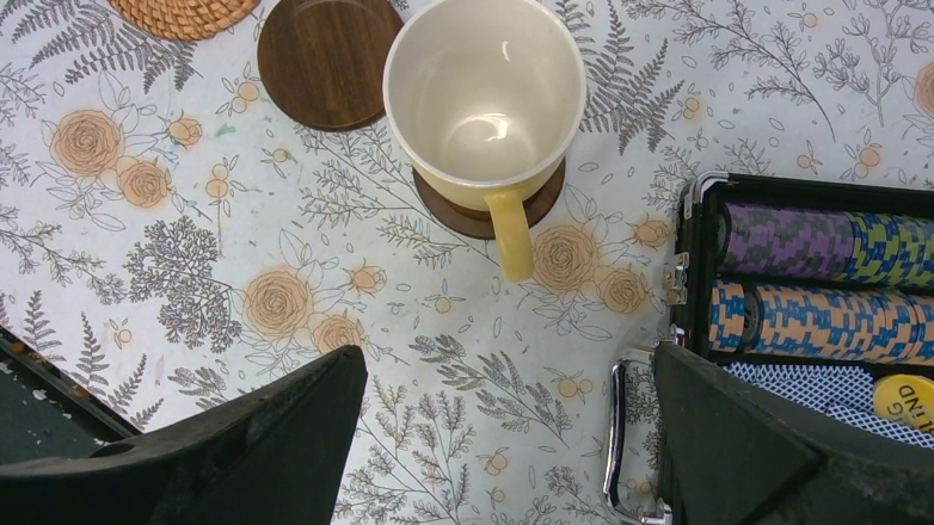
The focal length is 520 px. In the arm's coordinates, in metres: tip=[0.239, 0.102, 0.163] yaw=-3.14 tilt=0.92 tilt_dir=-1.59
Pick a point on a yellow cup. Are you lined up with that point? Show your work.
Yellow cup: pixel (483, 72)
Going straight down, the gripper lands at: (503, 333)
Offset right in the image ≈ -0.011 m
Offset up in the image ≈ 0.132 m
Image right, in the arm's axes = (cos(yaw), sin(yaw)) = (cos(-3.14), sin(-3.14)) = (-1.000, -0.002)
Image up, in the arm's axes = (-sin(yaw), cos(yaw)) = (0.002, -1.000)
Move = offset right × image right + offset up × image up = -0.011 × (-1.000, -0.002) + 0.132 × (0.002, -1.000) = (0.011, -0.132) m
Goal = tip + move = (0.239, 0.102) + (0.011, -0.132) = (0.250, -0.030) m
Distance to move = √(0.011² + (-0.132)²) = 0.132 m
Lined up (within 0.02 m)? 0.132 ≥ 0.02, so no
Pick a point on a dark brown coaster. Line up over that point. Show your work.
Dark brown coaster: pixel (325, 36)
Going straight down, the gripper lands at: (503, 333)
Offset right in the image ≈ -0.106 m
Offset up in the image ≈ 0.177 m
Image right, in the arm's axes = (cos(yaw), sin(yaw)) = (cos(-3.14), sin(-3.14)) = (-1.000, -0.002)
Image up, in the arm's axes = (-sin(yaw), cos(yaw)) = (0.002, -1.000)
Move = offset right × image right + offset up × image up = -0.106 × (-1.000, -0.002) + 0.177 × (0.002, -1.000) = (0.106, -0.177) m
Goal = tip + move = (0.239, 0.102) + (0.106, -0.177) = (0.345, -0.075) m
Distance to move = √(0.106² + (-0.177)²) = 0.206 m
Lined up already (within 0.02 m)? 0.206 ≥ 0.02, so no
